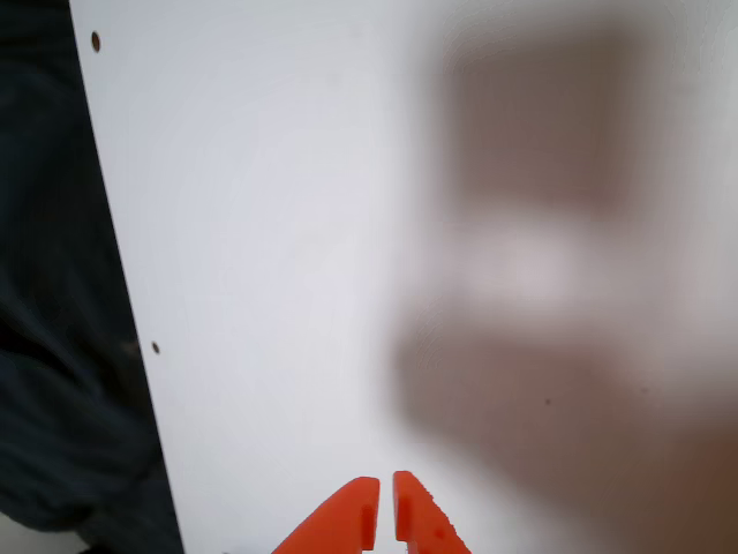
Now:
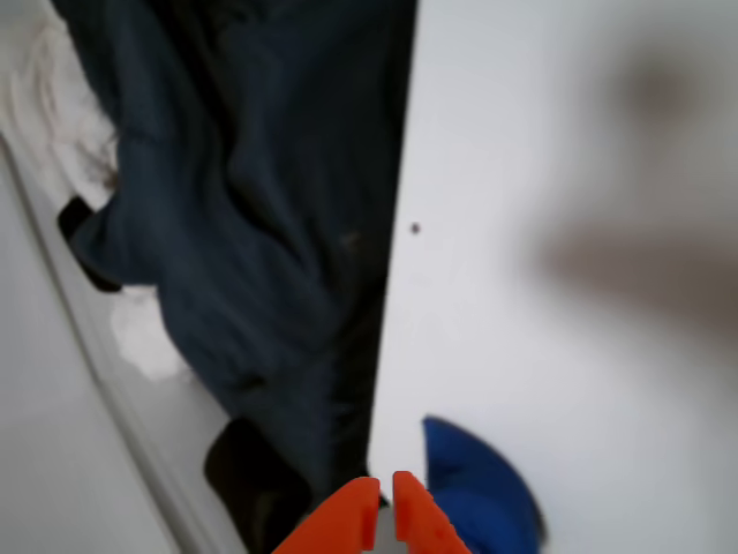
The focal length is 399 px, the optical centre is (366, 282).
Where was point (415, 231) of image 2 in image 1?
[157, 350]
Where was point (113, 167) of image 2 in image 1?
out of view
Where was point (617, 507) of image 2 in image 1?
out of view
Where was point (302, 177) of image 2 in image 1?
[50, 283]
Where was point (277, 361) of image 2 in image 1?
[93, 492]
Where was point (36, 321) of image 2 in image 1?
out of view
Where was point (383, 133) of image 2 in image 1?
hidden
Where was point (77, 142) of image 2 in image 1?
out of view
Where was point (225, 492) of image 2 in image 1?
out of view
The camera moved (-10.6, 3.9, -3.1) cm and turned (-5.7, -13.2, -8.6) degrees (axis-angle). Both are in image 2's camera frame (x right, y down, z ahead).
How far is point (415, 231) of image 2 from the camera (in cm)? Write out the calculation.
In image 1: (157, 350)
Lens distortion: small
With the camera's turn undone = (157, 350) rotated by (5.7, 13.2, 8.6) degrees = (260, 283)
Parallax in x = 260 - 415 = -155 px
Pixels from centre = 260 - 366 = -106 px
Depth = (focal length * move right - pixels from centre * move ahead) / parallax = (399 * (-10.6) - (-106) * (-3.1)) / (-155) = (-4229.4 - 328.6) / (-155) = -4558 / (-155) = 29.4 cm
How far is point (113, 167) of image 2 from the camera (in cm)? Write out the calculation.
In image 1: out of view, so can't triangulate
Depth: about 84.4 cm
